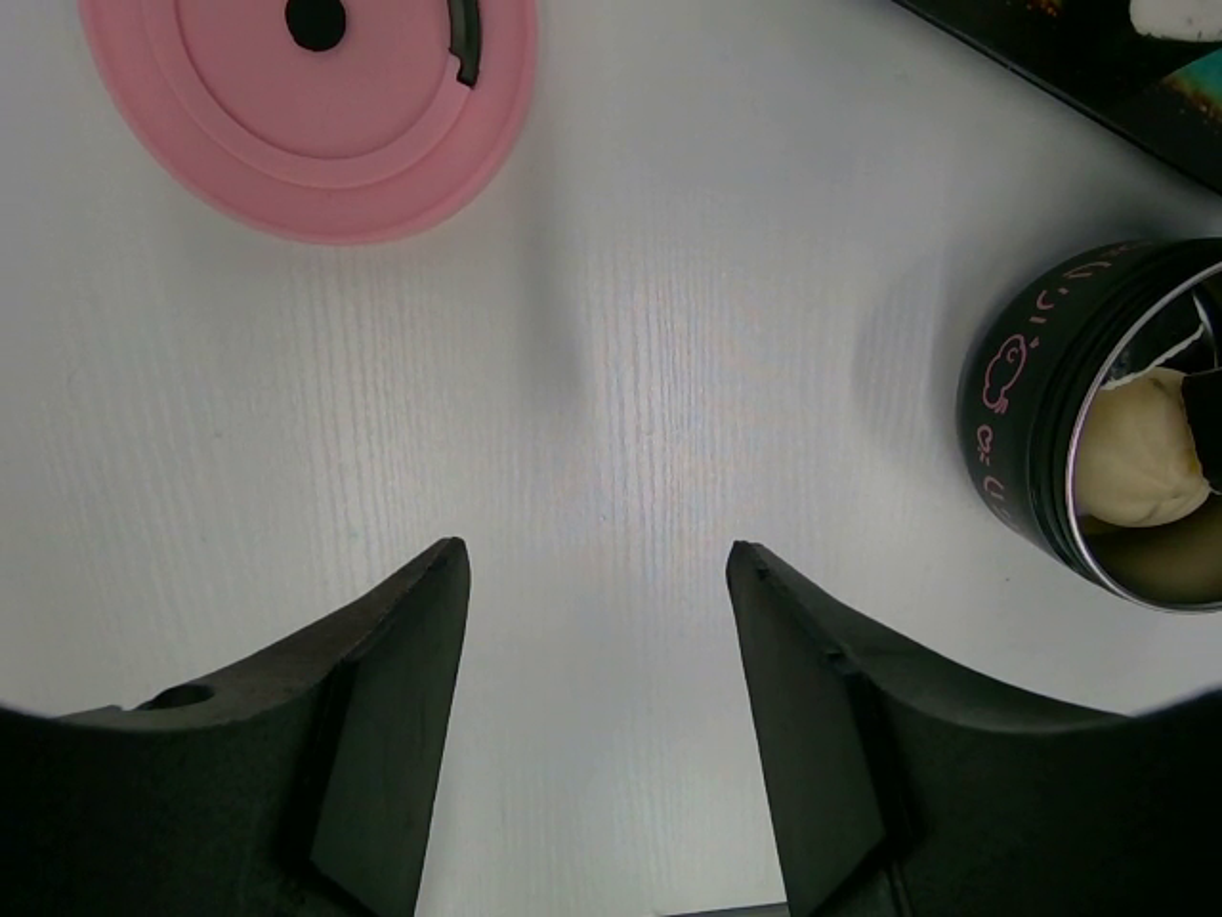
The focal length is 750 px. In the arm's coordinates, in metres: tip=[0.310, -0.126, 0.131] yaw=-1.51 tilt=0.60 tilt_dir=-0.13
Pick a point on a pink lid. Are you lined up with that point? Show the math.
Pink lid: at (340, 123)
Spot straight below the gripper: (564, 425)
Offset right in the image: about -0.065 m
Offset up in the image: about 0.095 m
Image right, in the arm's axes = (cos(yaw), sin(yaw)) = (cos(-1.51), sin(-1.51)) = (0.061, -0.998)
Image up, in the arm's axes = (-sin(yaw), cos(yaw)) = (0.998, 0.061)
Move = offset right * image right + offset up * image up = -0.065 * (0.061, -0.998) + 0.095 * (0.998, 0.061) = (0.091, 0.071) m
Target = tip + move = (0.310, -0.126) + (0.091, 0.071) = (0.401, -0.055) m
Distance to move = sqrt(0.091^2 + 0.071^2) = 0.115 m
Lined up (within 0.02 m)? 0.115 >= 0.02, so no
